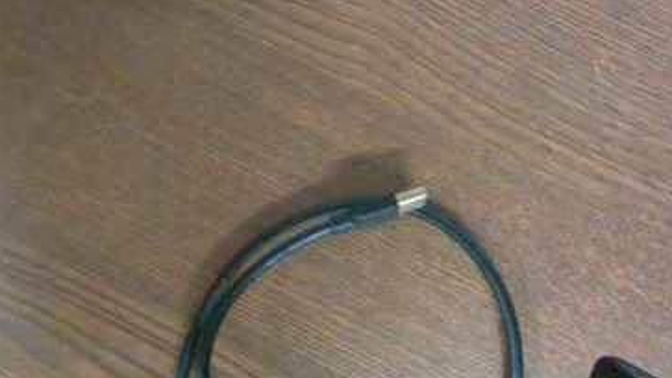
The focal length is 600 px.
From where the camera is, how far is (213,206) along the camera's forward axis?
0.262m

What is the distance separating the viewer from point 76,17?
0.268 metres

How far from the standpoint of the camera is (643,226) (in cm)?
27.0

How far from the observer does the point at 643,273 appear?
0.880ft

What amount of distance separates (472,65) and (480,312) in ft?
0.356

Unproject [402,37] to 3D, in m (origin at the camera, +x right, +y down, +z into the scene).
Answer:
(0.030, -0.069, 0.275)

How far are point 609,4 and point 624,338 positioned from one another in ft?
0.485

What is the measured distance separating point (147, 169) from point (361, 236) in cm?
10.0

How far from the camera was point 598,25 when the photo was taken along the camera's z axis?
28.0 cm

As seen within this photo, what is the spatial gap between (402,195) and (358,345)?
68 millimetres

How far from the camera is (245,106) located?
26.8cm

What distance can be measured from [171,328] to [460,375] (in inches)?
4.90

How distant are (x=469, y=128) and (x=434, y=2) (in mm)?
60

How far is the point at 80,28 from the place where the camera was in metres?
0.268

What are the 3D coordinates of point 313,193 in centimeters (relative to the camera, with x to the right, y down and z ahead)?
(-1.0, 0.2, 26.5)

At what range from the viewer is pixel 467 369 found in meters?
0.260

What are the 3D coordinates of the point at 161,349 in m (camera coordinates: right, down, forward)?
(-0.075, 0.069, 0.254)

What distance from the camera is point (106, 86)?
26.5cm
